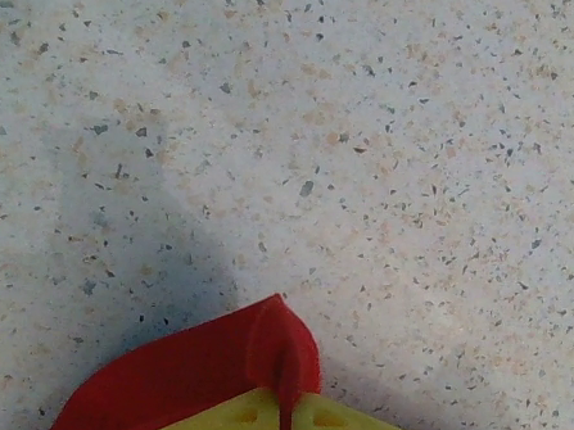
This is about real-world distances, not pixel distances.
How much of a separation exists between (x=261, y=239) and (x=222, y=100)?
0.04 m

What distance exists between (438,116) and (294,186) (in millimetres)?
55

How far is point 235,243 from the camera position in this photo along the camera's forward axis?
0.488 feet

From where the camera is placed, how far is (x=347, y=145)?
15.7 cm

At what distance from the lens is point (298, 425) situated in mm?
75

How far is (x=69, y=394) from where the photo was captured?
0.14 m

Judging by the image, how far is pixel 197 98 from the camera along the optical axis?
0.462 ft

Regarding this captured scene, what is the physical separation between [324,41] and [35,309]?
0.368ft

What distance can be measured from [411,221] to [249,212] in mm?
56

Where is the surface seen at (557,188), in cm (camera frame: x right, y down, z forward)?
(10.1, -1.0, 18.8)

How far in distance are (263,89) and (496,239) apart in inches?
3.93

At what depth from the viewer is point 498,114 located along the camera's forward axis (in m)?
0.17

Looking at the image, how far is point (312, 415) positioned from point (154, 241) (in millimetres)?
79

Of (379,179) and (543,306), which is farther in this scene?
(543,306)

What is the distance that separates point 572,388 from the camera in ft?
0.66

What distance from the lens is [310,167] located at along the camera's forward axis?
154 millimetres

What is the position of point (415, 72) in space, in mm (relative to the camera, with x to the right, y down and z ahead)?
(41, -46, 163)

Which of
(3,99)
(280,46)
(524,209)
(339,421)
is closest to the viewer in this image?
(339,421)

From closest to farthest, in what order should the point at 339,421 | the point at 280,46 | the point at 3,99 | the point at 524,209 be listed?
the point at 339,421, the point at 3,99, the point at 280,46, the point at 524,209

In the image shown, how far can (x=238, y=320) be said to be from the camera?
14.3 centimetres

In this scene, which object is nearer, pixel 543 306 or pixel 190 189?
pixel 190 189

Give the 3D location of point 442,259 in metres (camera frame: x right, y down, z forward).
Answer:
(0.054, 0.016, 0.174)

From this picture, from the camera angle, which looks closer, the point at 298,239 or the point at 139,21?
the point at 139,21
